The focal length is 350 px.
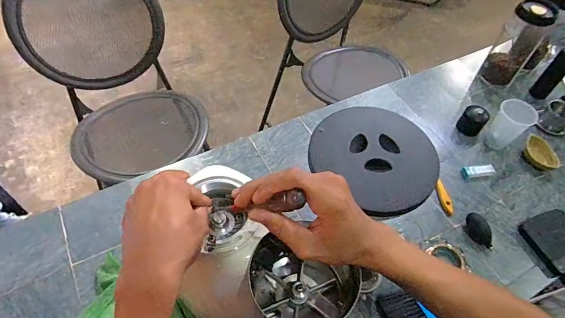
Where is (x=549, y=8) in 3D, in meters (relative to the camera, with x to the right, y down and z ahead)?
(0.727, -0.408, 0.935)

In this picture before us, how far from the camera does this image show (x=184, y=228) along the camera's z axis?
334mm

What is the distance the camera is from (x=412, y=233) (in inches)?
28.97

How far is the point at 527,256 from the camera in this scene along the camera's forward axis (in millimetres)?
733

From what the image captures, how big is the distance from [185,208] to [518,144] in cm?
90.9

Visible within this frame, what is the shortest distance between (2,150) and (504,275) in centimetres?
261.0

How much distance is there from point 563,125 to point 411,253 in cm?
88.5

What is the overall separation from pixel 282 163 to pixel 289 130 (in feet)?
0.378

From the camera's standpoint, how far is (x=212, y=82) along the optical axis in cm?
247.0

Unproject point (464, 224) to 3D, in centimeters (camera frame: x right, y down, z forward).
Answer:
(41.2, 14.8, 77.2)

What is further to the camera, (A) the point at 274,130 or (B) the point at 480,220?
(A) the point at 274,130

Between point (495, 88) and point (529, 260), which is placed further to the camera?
point (495, 88)

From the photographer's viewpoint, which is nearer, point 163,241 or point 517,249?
point 163,241

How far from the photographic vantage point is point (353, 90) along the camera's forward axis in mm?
1836

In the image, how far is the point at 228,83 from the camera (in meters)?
2.485

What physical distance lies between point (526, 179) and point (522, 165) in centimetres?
4.8

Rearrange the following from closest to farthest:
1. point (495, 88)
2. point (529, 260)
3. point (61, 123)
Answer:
1. point (529, 260)
2. point (495, 88)
3. point (61, 123)

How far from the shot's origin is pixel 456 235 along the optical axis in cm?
76.3

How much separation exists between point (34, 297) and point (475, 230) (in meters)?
0.906

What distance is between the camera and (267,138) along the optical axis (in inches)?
35.99

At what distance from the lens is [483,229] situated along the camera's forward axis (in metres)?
0.759

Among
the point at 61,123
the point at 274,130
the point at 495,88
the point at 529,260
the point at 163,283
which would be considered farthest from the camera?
the point at 61,123

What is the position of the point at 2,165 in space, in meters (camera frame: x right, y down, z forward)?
(-1.608, 0.041, 2.059)
